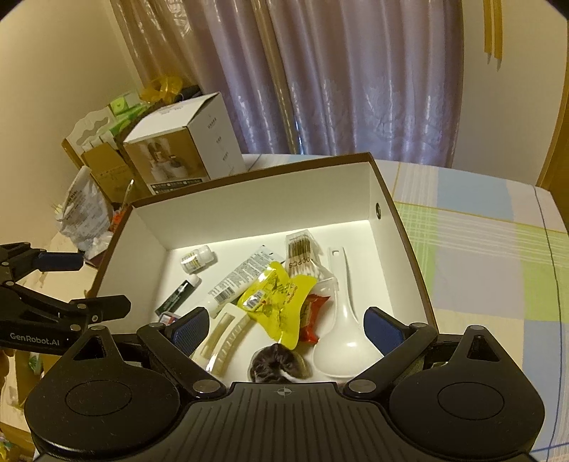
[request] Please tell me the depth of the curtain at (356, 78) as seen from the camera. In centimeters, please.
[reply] Somewhere near 107.4 cm.
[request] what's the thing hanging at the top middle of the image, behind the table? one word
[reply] curtain
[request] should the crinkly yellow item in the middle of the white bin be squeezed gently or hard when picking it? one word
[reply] gently
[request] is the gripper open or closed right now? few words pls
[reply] open, fingers spread apart
